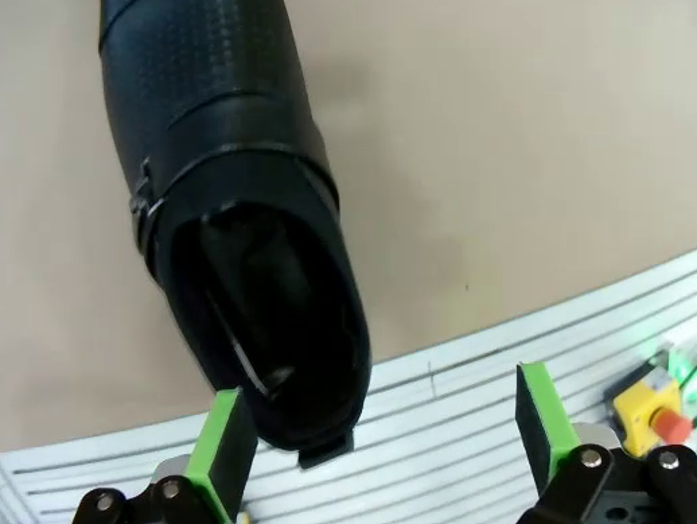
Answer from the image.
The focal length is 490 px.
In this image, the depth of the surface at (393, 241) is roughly 262 mm.
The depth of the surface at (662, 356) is 501 mm.
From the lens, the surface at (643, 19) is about 248 mm away.
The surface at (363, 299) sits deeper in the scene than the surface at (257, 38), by 101 mm.
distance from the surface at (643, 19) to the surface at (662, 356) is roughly 419 mm
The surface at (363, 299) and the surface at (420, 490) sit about 336 mm from each other.
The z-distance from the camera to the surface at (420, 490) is 499 mm.
